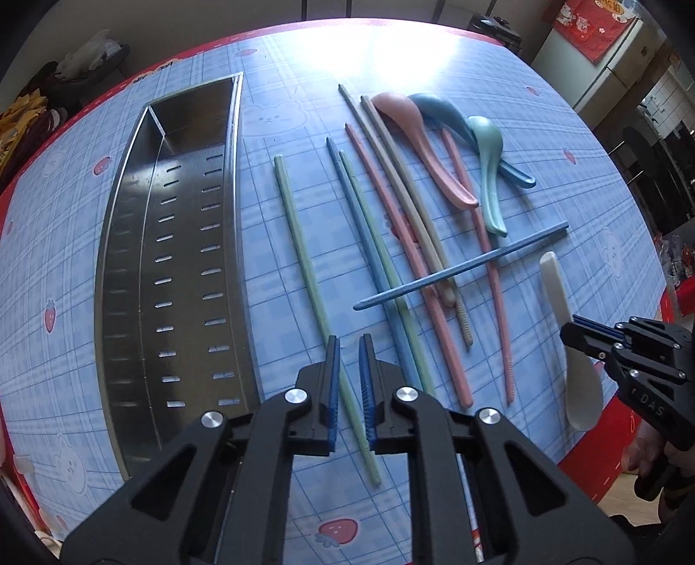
**Question:** Estimate the real-world distance between point (240, 297) and point (203, 325). [millimeters]
**Answer:** Just about 54 mm.

**Question:** At what distance from the camera does point (478, 323) appear (millimeters)?
**Answer:** 159 mm, roughly.

**Question:** What's the depth to point (193, 207) (millimeters)?
**Answer:** Somewhere near 163 mm.

**Question:** I want the depth gap: how far behind point (240, 297) is point (203, 325) (millimeters)?
**Answer:** About 31 mm further away.

**Question:** Could you check if point (411, 359) is closer to the camera than 70 mm? True or false?
**Answer:** false

